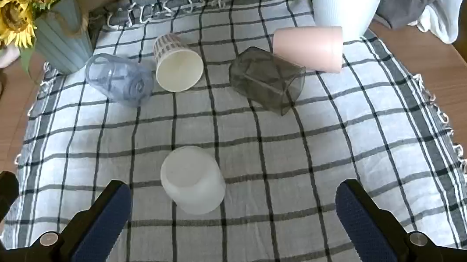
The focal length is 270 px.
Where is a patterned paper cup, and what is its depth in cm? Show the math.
Pixel: (177, 65)
Edges: (155, 64), (201, 60)
Size in pixels = sqrt((201 - 155)**2 + (64 - 60)**2) = 46 px
Actual size ~ 7.0 cm
Distance = focal length * actual size / size in pixels = 270 * 7.0 / 46 = 41.1 cm
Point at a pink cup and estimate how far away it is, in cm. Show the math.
Pixel: (310, 47)
Edges: (307, 26), (307, 69)
Size in pixels = 69 - 26 = 43 px
Actual size ~ 6.5 cm
Distance = focal length * actual size / size in pixels = 270 * 6.5 / 43 = 40.8 cm
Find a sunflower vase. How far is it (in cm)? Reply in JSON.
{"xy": [60, 43], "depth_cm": 42.2}
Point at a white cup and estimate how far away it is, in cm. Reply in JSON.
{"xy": [192, 179], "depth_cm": 26.7}
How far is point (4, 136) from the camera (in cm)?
41.4
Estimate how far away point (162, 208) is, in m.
0.311
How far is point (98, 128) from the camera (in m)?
0.395
